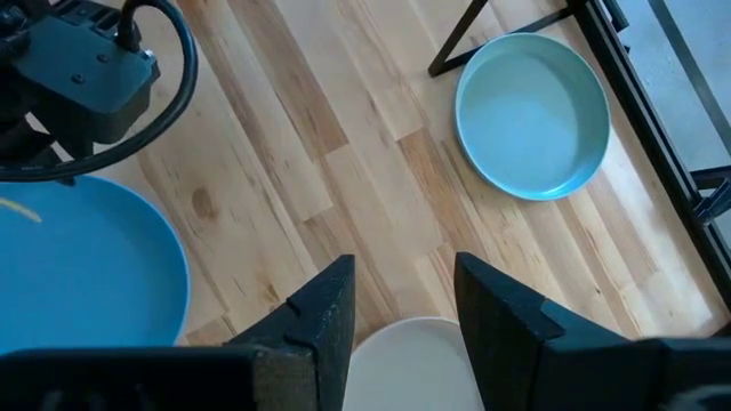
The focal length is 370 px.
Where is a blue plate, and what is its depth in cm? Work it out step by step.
Position in the image: (531, 109)
Edges: (532, 34), (532, 199)
Size in pixels = 199 - 34 = 165 px
Actual size ~ 18.5 cm
Depth = focal length * actual size / size in pixels = 370 * 18.5 / 165 = 41.5 cm
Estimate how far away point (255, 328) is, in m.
0.064
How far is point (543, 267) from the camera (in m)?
0.409
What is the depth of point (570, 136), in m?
0.426
